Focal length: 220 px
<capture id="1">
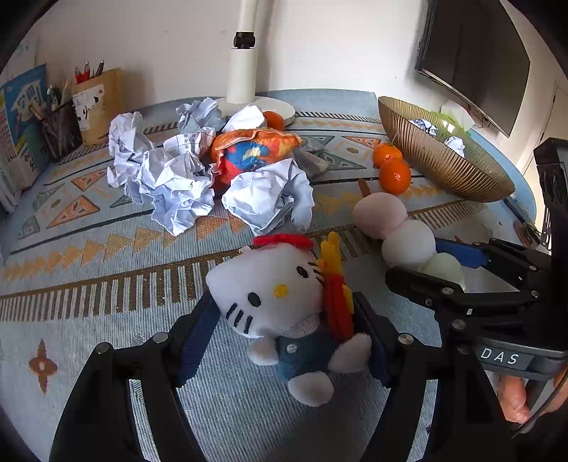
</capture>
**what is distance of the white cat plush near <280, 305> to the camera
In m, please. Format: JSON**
{"estimate_m": 0.088}

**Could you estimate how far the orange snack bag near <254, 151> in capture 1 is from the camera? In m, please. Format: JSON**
{"estimate_m": 0.132}

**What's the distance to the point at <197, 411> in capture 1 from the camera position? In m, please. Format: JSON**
{"estimate_m": 0.079}

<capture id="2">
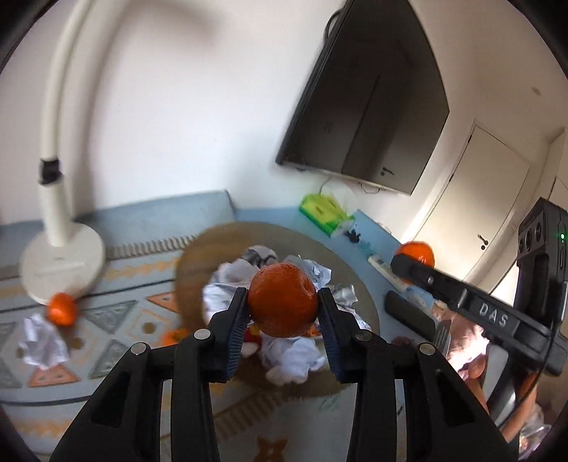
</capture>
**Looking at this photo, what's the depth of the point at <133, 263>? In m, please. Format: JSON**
{"estimate_m": 0.267}

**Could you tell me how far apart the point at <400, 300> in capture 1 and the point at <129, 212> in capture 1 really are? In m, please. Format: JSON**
{"estimate_m": 0.231}

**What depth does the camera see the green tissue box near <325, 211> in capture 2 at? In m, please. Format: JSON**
{"estimate_m": 0.582}

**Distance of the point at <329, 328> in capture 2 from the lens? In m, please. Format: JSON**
{"estimate_m": 0.086}

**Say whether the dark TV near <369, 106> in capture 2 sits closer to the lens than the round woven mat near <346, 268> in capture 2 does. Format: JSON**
{"estimate": false}

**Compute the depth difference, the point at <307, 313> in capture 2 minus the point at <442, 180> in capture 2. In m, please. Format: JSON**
{"estimate_m": -1.726}

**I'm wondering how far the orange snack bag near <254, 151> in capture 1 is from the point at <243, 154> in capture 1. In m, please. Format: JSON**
{"estimate_m": 0.007}

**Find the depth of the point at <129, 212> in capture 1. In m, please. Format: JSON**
{"estimate_m": 0.159}

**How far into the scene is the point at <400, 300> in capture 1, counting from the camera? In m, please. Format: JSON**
{"estimate_m": 0.134}

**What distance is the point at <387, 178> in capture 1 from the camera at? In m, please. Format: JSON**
{"estimate_m": 0.200}

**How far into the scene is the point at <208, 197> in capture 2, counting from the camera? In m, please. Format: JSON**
{"estimate_m": 0.421}

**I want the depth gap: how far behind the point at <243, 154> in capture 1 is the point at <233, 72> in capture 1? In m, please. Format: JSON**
{"estimate_m": 0.138}

